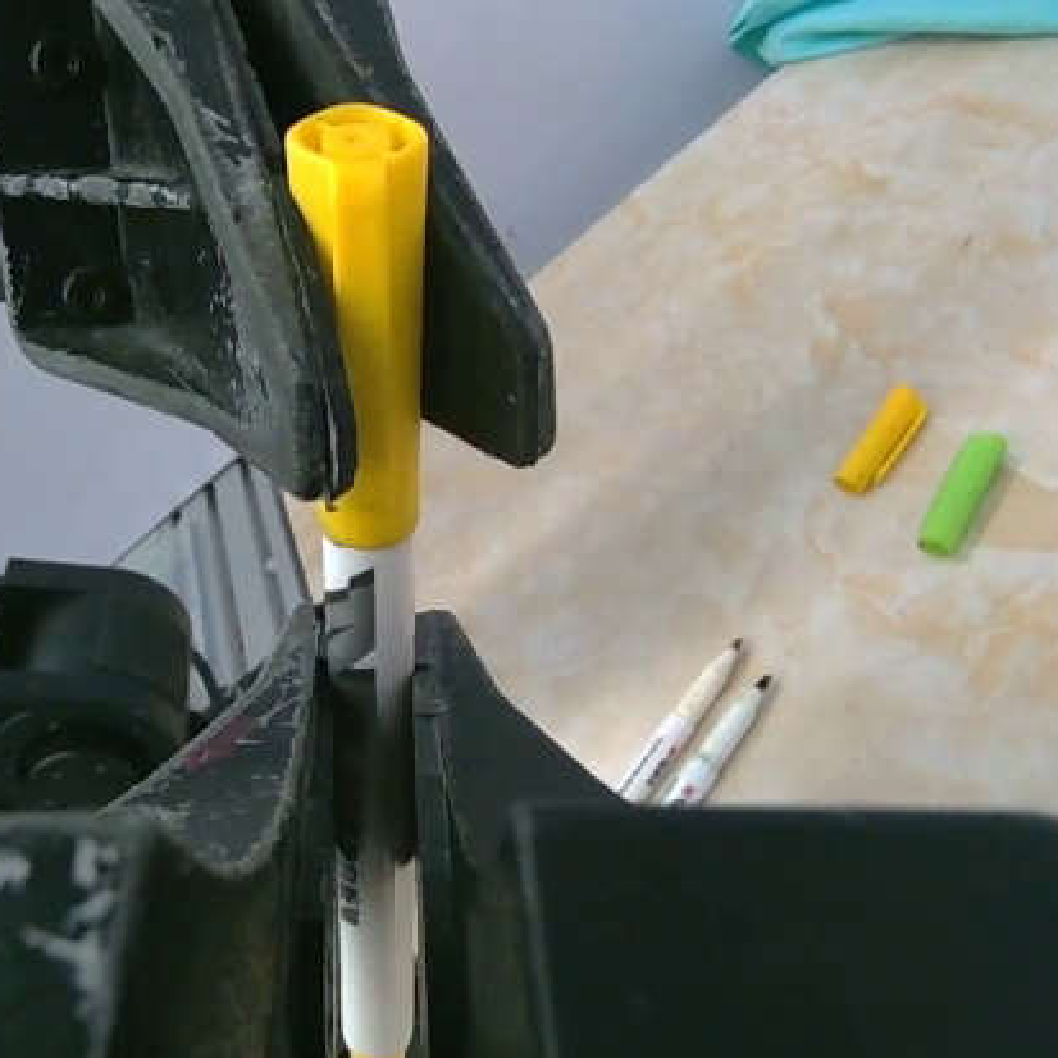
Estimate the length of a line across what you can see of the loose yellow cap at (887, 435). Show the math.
Physical size ≈ 4.3 cm
Endpoints: (848, 494), (917, 392)
Size in the image = √((917 − 848)² + (494 − 392)²) = 123 px
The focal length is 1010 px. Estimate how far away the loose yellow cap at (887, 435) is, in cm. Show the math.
Depth = focal length × physical size / size in the image = 1010 × 4.3 / 123 = 35.3 cm
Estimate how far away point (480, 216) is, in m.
0.093
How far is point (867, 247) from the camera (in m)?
0.417
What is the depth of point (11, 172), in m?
0.130
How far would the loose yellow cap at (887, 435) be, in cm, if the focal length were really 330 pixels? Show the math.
Depth = focal length × physical size / size in the image = 330 × 4.3 / 123 = 11.5 cm
